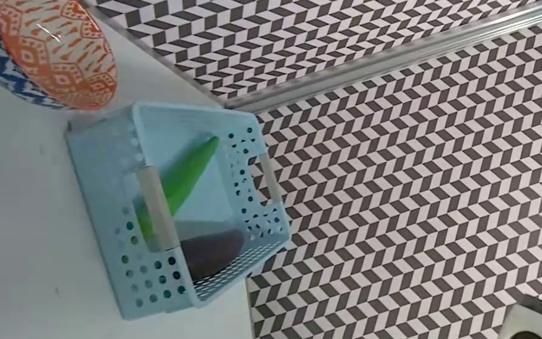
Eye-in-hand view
[request] Checking: how far is the spot at pixel (221, 182) from my camera right now, in millimetres?
[reply] 753
[request] Where along the depth axis is the spot at pixel (88, 55), counting from the camera, in millimetres?
[reply] 535
[request] Quick one: depth of the spot at pixel (217, 152), in millimetres?
[reply] 753
[request] Which would the camera see as farther away: the spot at pixel (166, 267) or the spot at pixel (249, 130)?
[reply] spot at pixel (249, 130)
[request] Can you estimate how far the spot at pixel (217, 152) is from the spot at pixel (225, 205), in millimetres?
[reply] 83
